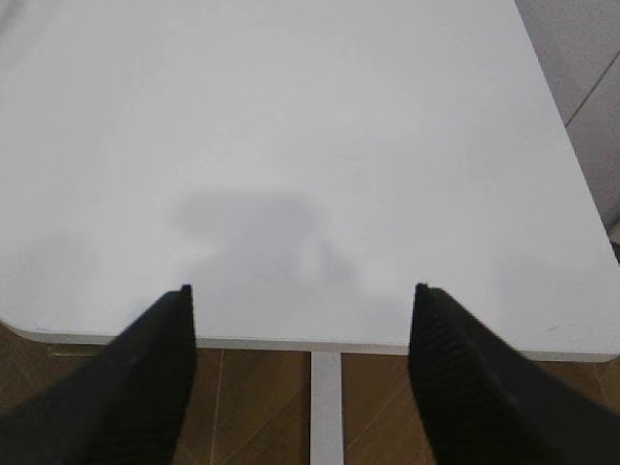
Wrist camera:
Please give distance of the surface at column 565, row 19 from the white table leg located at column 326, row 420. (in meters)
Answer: 0.880 meters
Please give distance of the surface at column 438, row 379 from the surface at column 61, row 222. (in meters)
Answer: 0.313 meters
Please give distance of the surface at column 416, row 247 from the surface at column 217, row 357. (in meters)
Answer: 0.904 meters
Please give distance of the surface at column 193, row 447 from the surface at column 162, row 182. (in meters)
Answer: 0.853 meters
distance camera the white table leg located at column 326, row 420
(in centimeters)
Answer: 110.7 centimeters
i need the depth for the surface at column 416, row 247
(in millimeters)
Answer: 366 millimeters
